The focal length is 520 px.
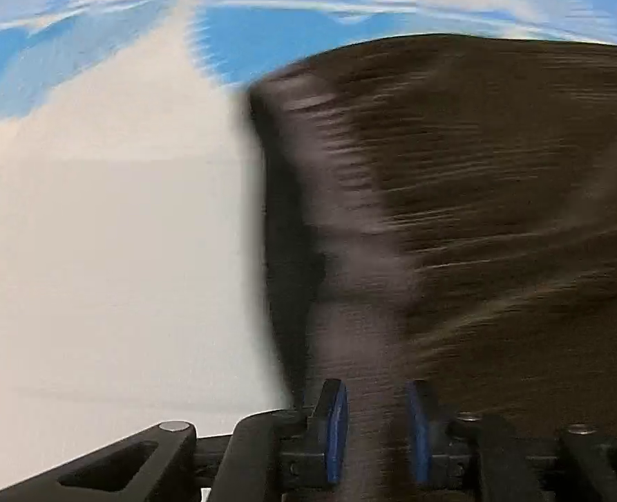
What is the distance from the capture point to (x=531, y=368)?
8.10 inches

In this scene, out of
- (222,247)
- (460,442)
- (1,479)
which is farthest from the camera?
(222,247)

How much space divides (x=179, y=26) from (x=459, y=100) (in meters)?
0.237

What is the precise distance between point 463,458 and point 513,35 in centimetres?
42.2

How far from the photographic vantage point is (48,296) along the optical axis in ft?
0.806

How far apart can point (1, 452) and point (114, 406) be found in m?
0.064

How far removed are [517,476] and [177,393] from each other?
174 millimetres

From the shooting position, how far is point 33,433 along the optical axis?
0.204 m

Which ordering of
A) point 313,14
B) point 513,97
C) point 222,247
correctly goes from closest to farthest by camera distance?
1. point 222,247
2. point 513,97
3. point 313,14

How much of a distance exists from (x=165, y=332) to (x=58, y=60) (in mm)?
272

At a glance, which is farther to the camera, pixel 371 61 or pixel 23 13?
pixel 23 13

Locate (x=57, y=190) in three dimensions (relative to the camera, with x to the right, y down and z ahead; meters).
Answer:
(-0.154, -0.037, 0.288)

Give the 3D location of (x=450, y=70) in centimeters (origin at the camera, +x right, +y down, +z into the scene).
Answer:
(9.5, -12.5, 33.1)

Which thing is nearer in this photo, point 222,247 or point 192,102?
point 222,247

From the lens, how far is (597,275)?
0.227 meters

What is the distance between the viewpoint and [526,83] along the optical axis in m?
0.331

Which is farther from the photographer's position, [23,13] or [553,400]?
[23,13]

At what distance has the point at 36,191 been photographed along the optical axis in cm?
28.7

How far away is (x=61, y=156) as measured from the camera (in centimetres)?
30.4

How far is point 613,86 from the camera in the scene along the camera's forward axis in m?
0.344

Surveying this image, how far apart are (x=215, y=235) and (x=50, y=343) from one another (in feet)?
0.338

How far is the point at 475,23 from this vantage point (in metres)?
0.414

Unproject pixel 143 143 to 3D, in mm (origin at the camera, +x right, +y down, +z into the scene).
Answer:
(-105, -67, 311)
